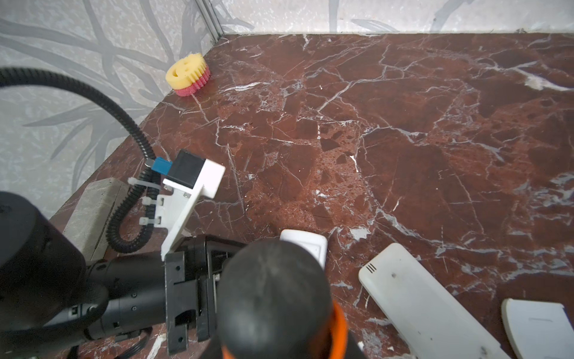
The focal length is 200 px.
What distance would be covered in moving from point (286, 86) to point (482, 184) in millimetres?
330

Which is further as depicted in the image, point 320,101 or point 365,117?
point 320,101

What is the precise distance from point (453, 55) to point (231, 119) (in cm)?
38.5

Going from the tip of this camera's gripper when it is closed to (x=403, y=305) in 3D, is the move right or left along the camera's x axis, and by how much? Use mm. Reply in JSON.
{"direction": "right", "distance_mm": 110}

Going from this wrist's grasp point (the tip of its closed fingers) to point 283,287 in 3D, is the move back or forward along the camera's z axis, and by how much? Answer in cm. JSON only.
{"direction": "back", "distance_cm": 3.7}

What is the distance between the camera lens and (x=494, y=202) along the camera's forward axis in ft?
0.686

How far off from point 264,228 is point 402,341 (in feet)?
0.573

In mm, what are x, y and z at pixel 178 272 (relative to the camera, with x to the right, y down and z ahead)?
(-72, 61, 145)

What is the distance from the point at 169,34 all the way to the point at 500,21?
721 mm

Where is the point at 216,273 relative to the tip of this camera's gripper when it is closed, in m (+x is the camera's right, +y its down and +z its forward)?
(-0.049, 0.018, 0.066)

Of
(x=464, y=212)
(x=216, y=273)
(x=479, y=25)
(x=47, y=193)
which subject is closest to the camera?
(x=216, y=273)

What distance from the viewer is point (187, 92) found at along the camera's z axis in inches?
19.21

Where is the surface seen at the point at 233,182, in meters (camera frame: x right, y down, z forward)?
(-0.073, 0.003, 0.322)

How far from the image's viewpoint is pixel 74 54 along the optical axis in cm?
43.4

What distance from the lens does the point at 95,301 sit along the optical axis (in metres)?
0.140

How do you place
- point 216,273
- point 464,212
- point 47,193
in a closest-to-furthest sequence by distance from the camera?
1. point 216,273
2. point 464,212
3. point 47,193

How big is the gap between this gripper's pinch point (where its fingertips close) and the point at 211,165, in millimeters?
125

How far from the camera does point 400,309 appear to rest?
17.7 cm

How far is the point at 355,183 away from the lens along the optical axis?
263 mm

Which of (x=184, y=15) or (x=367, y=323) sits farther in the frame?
(x=184, y=15)

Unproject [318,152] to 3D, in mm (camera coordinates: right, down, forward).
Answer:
(58, -40, 304)

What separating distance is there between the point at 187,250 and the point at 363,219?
189 mm

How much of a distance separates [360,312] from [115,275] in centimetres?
21.6

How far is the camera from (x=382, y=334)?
186 millimetres

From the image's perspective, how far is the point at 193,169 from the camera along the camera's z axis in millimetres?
178

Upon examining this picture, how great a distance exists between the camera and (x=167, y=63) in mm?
581

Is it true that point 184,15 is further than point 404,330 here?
Yes
